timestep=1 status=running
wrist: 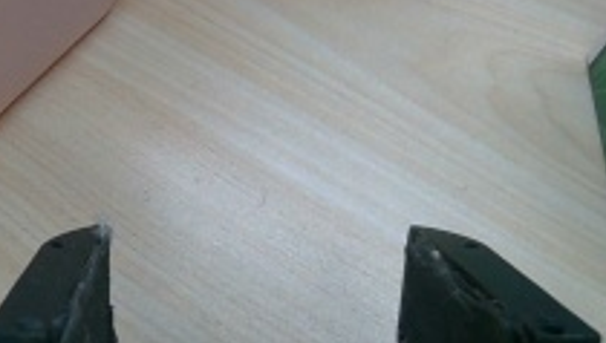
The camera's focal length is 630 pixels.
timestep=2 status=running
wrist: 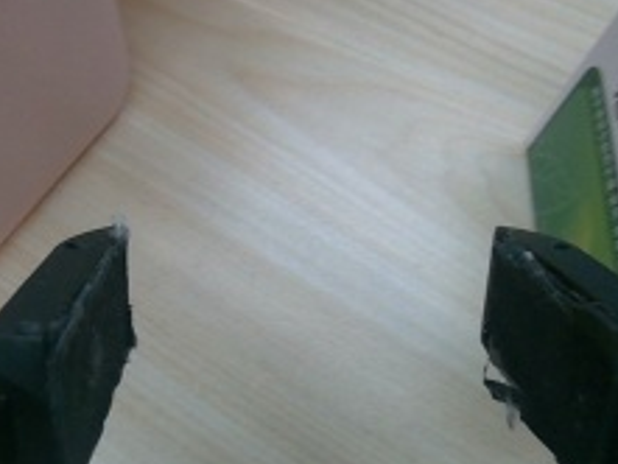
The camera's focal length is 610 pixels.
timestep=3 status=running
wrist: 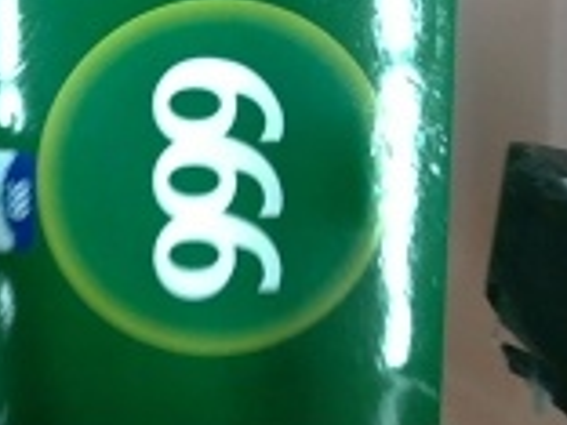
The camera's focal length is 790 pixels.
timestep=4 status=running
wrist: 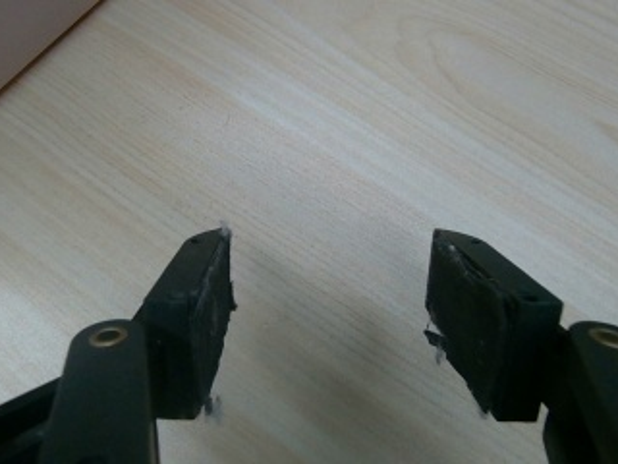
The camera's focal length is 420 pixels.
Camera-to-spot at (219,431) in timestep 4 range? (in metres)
0.112m

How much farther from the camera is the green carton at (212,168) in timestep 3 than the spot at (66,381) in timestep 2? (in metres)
0.056m

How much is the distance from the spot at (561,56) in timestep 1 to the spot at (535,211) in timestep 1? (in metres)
0.054m

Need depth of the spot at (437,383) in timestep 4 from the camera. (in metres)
0.121m

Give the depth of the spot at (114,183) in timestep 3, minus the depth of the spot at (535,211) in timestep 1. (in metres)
-0.040m

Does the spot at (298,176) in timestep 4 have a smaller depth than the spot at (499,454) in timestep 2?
yes

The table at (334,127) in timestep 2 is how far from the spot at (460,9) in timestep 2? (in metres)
0.073m

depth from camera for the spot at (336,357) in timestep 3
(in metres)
0.122m

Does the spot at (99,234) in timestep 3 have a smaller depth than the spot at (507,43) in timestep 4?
yes

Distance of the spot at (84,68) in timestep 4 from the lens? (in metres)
0.146m

